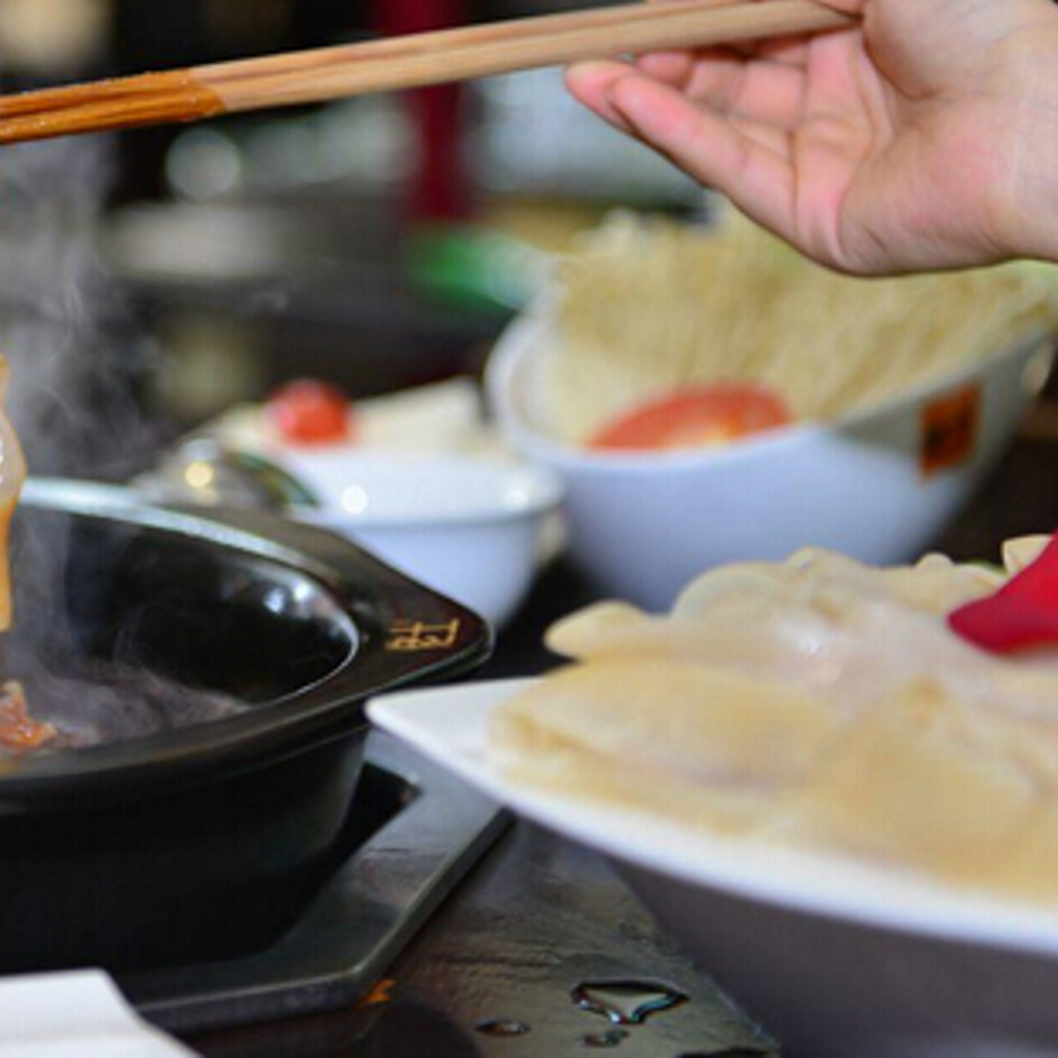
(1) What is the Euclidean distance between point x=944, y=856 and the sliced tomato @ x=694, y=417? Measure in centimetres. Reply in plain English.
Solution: A string stretched from point x=944, y=856 to the sliced tomato @ x=694, y=417 would measure 40.7 centimetres.
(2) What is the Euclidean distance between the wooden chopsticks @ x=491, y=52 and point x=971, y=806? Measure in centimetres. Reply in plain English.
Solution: A string stretched from the wooden chopsticks @ x=491, y=52 to point x=971, y=806 would measure 25.1 centimetres.
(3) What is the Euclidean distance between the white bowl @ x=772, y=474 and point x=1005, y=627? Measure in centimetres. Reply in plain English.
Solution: A string stretched from the white bowl @ x=772, y=474 to point x=1005, y=627 would measure 27.9 centimetres.
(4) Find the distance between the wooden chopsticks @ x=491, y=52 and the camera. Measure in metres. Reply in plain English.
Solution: Seen from the camera, the wooden chopsticks @ x=491, y=52 lies at a depth of 0.720 metres.
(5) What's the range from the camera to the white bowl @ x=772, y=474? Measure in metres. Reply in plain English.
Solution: The white bowl @ x=772, y=474 appears at a camera distance of 0.851 metres.
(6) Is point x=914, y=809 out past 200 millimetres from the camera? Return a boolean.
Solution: True
